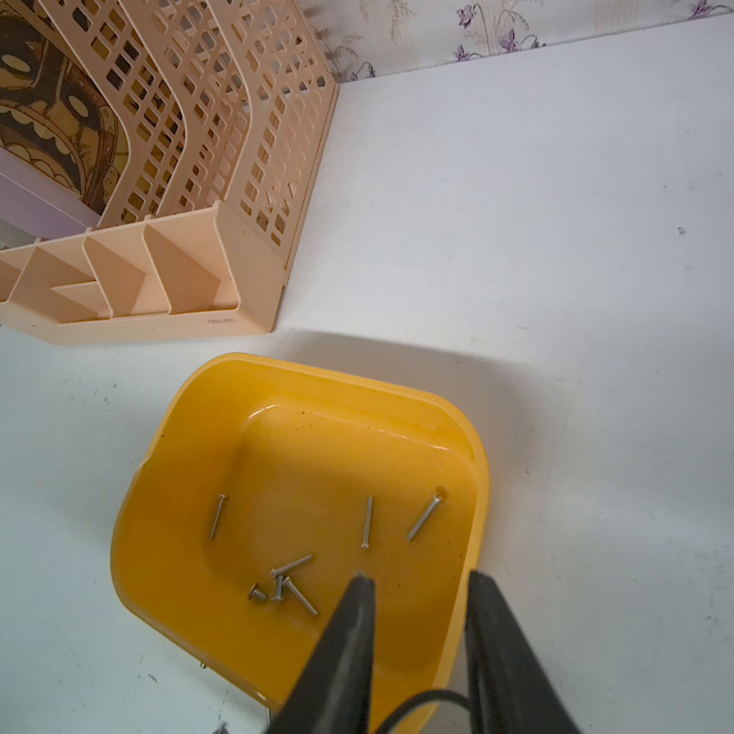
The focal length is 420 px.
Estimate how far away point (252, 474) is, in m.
0.334
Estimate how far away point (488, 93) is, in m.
0.410
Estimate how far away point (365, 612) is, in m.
0.081
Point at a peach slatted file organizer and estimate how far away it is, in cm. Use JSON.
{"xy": [209, 73], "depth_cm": 43.1}
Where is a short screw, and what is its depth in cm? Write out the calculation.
Pixel: (435, 501)
Edges: (409, 541), (439, 495)
Apparent span = √((439 - 409)² + (541 - 495)²) = 55 px
True span ≈ 3.4 cm
Distance from the camera = focal length · true span / apparent span = 420 · 3.4 / 55 = 26.0 cm
